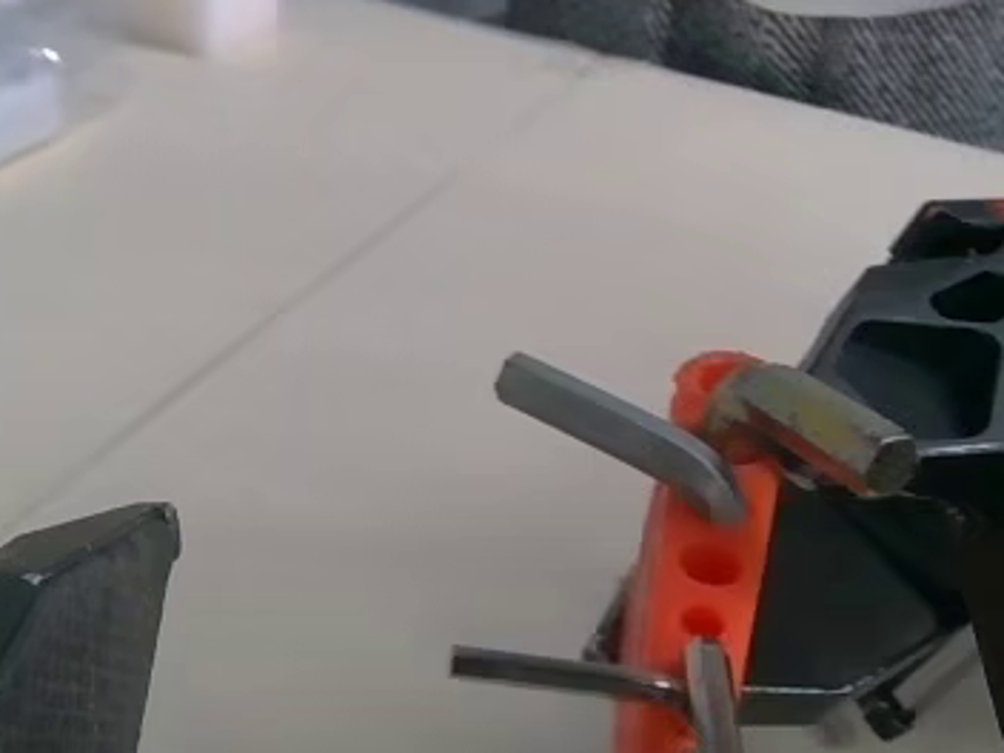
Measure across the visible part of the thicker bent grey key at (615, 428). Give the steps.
True size ≈ 2.4 cm
Endpoints: (502, 365), (741, 499)
Apparent size = √((741 - 502)² + (499 - 365)²) = 274 px
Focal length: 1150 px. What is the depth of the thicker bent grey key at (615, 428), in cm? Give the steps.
Distance = focal length · true size / apparent size = 1150 · 2.4 / 274 = 10.1 cm
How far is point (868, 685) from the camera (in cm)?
12.7
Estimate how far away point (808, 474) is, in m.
0.092
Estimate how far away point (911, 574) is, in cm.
13.2
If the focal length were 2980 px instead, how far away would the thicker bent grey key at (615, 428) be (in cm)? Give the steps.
Distance = focal length · true size / apparent size = 2980 · 2.4 / 274 = 26.1 cm
